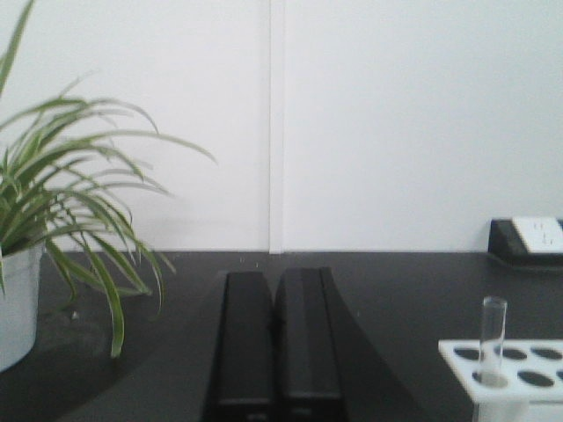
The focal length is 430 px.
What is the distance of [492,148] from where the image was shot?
84.7 centimetres

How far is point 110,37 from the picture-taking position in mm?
790

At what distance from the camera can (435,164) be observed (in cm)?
85.1

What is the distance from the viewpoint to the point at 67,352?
0.51m

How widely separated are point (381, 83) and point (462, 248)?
0.37 m

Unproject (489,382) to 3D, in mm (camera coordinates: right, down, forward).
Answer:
(155, 136, 314)

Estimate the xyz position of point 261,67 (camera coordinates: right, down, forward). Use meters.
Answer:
(-0.019, -0.233, 0.807)

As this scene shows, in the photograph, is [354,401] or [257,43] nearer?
[354,401]

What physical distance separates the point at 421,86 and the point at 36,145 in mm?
652

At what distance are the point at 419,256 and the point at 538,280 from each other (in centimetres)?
19.8

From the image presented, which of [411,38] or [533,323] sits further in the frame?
[411,38]

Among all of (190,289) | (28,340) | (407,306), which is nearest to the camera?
(28,340)

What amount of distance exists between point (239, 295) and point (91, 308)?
588 mm

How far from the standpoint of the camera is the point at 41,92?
80.6 centimetres

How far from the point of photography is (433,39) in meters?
0.81

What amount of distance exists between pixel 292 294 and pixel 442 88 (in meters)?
0.82

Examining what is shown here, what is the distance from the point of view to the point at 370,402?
0.227ft

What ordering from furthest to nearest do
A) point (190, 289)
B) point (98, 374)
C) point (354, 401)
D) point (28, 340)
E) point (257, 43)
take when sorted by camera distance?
point (257, 43) → point (190, 289) → point (28, 340) → point (98, 374) → point (354, 401)

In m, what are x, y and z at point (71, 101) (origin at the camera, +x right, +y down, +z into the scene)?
(-0.245, -0.112, 0.536)

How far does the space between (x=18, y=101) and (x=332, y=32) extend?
0.59m

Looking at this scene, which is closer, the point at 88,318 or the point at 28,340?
the point at 28,340

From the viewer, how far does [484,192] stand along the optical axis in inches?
34.01

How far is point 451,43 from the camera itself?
2.650 feet
